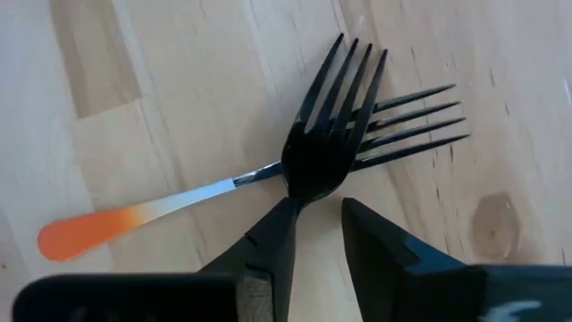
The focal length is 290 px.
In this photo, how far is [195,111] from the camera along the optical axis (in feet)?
0.271

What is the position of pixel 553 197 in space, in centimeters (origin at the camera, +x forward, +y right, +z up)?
(8.1, 7.5, -1.0)

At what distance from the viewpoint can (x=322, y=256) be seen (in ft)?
0.281

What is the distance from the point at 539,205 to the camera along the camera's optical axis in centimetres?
8.2

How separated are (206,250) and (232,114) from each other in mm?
42

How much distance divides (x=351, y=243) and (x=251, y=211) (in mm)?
31

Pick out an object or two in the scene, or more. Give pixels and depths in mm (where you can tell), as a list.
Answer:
- red-handled fork (160, 210): 83 mm
- black fork (325, 148)

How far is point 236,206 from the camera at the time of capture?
8.4cm

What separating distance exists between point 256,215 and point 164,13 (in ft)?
0.211

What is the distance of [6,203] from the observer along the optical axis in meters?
0.096

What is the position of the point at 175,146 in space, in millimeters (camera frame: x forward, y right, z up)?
(86, -35, 5)

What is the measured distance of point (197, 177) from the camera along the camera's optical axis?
0.276 feet

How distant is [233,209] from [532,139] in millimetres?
86

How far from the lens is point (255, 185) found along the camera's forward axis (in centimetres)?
8.4

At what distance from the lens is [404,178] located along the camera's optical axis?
8.0cm
